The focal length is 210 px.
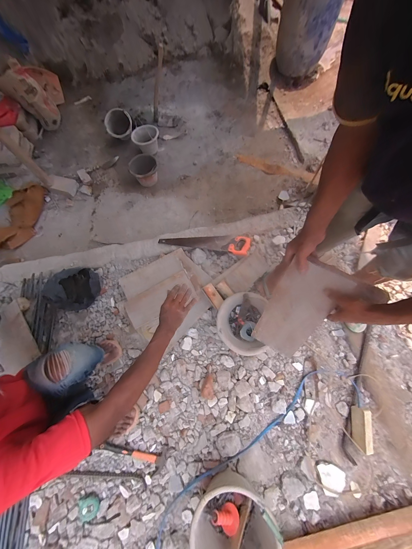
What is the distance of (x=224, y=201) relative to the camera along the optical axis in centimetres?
181.3

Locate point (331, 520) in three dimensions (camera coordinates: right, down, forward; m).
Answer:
(0.469, 0.917, 0.773)

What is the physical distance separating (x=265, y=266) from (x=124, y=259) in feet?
2.550

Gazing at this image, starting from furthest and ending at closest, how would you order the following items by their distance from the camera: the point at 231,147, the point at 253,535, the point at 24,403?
the point at 231,147
the point at 253,535
the point at 24,403

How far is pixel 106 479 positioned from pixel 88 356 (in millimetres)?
588

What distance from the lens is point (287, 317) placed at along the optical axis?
2.094ft

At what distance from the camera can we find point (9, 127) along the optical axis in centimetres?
166.8

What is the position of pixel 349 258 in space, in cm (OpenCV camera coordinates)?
(75.6, -8.5, 108.8)

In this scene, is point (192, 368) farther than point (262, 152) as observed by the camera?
No

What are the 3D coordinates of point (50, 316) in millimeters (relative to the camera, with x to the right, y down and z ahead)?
(-769, 209, 1024)

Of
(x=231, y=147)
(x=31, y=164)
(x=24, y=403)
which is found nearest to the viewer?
(x=24, y=403)

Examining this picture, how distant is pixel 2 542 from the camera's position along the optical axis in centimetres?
74.3

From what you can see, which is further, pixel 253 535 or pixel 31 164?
pixel 31 164

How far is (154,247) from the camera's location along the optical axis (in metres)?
1.141

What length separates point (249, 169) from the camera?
1.870m

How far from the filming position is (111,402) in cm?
52.4

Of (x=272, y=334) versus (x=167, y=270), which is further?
(x=167, y=270)

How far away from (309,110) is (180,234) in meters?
1.815

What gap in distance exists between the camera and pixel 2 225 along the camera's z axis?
1748mm

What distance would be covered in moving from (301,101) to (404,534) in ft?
9.103

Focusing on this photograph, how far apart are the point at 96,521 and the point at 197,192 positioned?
199.8cm

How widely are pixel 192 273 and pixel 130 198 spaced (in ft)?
3.722

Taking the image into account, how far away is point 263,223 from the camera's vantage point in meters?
1.179
